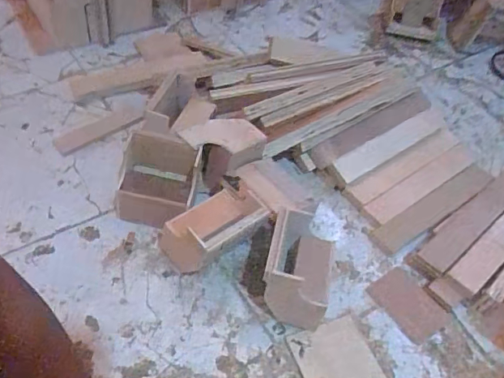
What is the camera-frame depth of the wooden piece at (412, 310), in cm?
60.4
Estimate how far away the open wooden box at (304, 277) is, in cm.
56.8
